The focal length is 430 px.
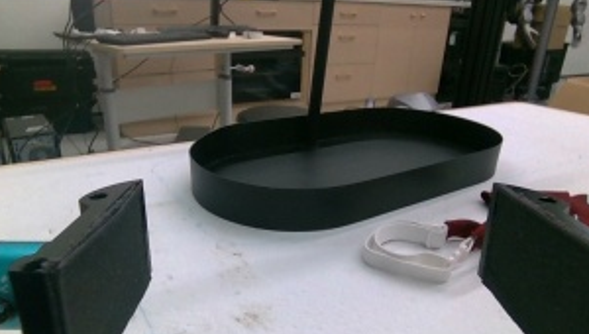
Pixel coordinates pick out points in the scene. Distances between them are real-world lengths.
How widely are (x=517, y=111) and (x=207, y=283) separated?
66.2 centimetres

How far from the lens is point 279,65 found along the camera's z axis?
10.150 feet

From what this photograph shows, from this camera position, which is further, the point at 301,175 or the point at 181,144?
the point at 181,144

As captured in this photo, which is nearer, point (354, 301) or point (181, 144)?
point (354, 301)

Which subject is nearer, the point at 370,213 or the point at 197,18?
the point at 370,213

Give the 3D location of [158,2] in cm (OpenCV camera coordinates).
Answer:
(-77.7, -93.0, 240.1)

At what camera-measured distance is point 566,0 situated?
3.659 metres

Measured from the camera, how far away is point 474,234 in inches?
9.53

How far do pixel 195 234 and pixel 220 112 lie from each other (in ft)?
6.345

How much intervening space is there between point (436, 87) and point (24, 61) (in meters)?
3.128

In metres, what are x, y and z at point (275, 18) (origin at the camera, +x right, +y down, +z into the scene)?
(-0.130, -0.989, 2.877)

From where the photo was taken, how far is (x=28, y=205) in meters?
0.276

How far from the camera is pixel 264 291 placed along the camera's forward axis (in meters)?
0.207

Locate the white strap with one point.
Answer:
(413,248)

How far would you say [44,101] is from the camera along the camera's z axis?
2.508 metres

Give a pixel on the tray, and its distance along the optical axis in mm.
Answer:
[346, 171], 371 mm

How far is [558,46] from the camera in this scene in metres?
3.921

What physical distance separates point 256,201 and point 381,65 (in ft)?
11.013

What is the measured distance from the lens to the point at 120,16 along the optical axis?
2.331m
